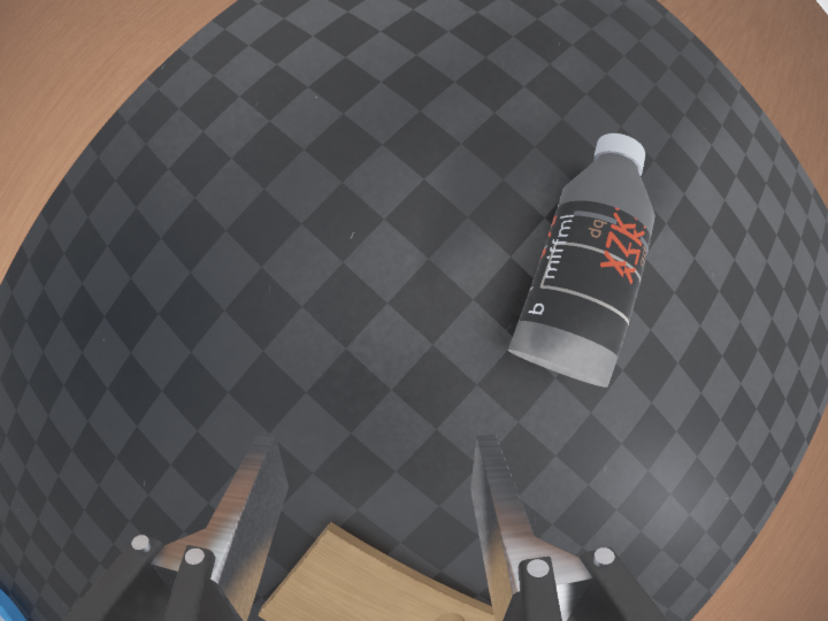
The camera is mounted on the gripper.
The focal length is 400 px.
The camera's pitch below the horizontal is 85 deg.
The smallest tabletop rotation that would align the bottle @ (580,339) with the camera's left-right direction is 68 deg.
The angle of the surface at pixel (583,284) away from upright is 64 deg.
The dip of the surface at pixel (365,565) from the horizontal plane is 0 deg.
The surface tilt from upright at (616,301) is 76 deg.
